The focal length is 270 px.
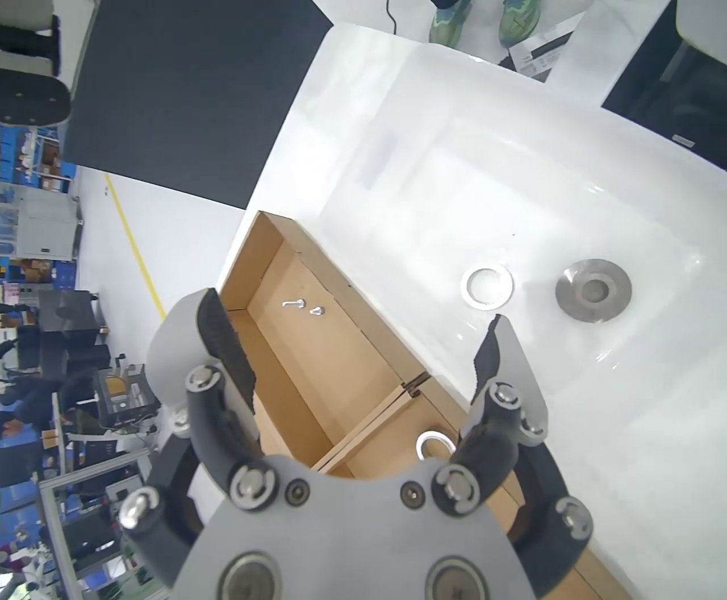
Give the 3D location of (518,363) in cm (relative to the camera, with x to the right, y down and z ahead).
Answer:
(5.7, 2.1, 9.4)

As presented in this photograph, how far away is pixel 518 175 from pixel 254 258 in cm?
38.3

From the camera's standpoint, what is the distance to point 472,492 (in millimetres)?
57

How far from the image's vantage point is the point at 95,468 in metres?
2.17

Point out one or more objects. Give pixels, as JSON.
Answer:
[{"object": "small white metal ring", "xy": [486, 286]}]

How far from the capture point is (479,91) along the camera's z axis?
279 millimetres

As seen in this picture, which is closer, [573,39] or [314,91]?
[314,91]

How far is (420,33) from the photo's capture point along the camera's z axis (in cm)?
103.8

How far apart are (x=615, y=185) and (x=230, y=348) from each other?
1.050ft

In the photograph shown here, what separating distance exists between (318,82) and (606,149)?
398 mm

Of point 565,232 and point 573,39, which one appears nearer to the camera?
point 565,232

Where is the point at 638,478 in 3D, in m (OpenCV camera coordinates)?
(0.248, 0.153, 0.212)

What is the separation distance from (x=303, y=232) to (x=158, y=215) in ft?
9.25

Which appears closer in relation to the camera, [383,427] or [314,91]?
[383,427]

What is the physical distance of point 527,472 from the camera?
7.3 centimetres

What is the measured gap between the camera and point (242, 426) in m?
0.08

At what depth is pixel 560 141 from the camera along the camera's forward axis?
241 millimetres

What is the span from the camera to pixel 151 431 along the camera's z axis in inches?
100.02
